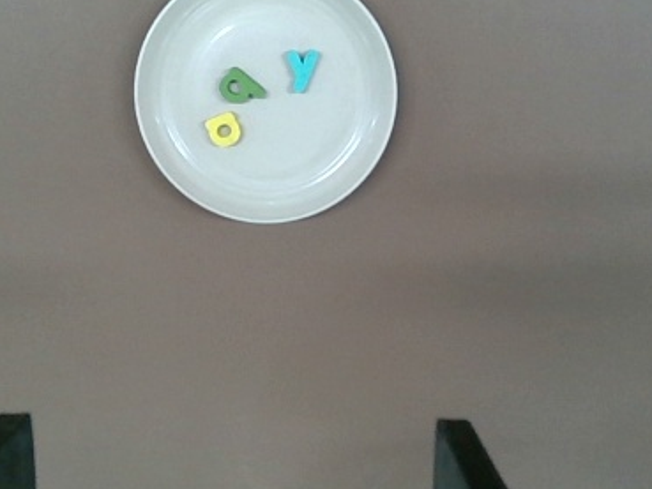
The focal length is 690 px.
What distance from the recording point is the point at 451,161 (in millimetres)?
555

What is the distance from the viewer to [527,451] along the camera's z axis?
642 millimetres

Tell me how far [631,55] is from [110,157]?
0.421 m

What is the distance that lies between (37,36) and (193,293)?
0.797ft

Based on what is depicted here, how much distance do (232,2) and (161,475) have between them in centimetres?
42.2

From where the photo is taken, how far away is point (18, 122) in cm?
52.6

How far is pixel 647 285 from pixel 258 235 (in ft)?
1.087

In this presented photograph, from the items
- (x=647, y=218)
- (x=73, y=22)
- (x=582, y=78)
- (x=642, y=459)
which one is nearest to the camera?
(x=73, y=22)

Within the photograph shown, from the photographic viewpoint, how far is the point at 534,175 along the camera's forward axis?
562 mm

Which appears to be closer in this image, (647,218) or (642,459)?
(647,218)

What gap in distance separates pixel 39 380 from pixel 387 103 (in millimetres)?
384

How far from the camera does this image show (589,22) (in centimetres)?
52.7

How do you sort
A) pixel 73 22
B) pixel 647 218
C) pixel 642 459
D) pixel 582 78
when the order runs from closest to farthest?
pixel 73 22 → pixel 582 78 → pixel 647 218 → pixel 642 459

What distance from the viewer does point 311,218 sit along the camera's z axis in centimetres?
56.4

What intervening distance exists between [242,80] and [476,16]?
0.186 metres

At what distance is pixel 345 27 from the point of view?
50.7cm

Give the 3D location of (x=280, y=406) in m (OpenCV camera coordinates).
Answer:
(-0.041, 0.142, 0.617)

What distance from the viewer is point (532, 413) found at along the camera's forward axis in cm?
63.0

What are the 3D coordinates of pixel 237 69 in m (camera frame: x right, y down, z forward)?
(-0.068, -0.135, 0.515)

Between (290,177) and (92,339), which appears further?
(92,339)

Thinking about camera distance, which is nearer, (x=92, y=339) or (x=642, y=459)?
(x=92, y=339)

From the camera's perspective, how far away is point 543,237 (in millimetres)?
579

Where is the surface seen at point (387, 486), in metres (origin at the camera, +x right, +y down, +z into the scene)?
(0.055, 0.219, 0.647)
